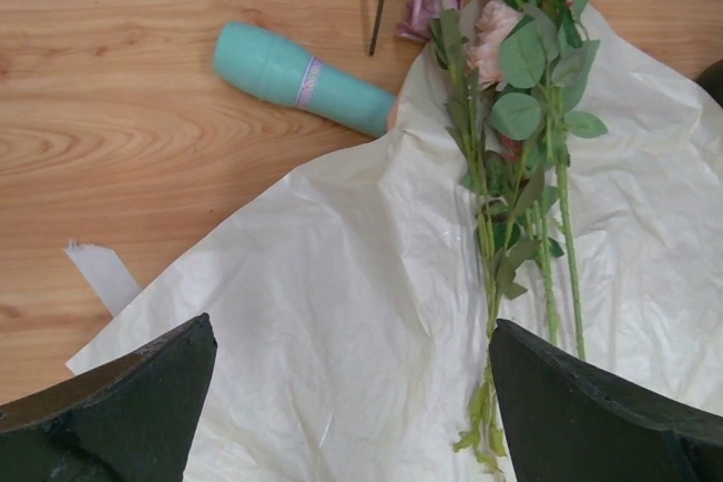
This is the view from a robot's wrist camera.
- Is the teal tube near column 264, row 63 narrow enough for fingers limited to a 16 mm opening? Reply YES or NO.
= NO.
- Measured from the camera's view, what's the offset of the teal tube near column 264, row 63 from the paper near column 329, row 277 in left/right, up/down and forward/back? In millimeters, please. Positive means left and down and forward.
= [+44, -142, +12]
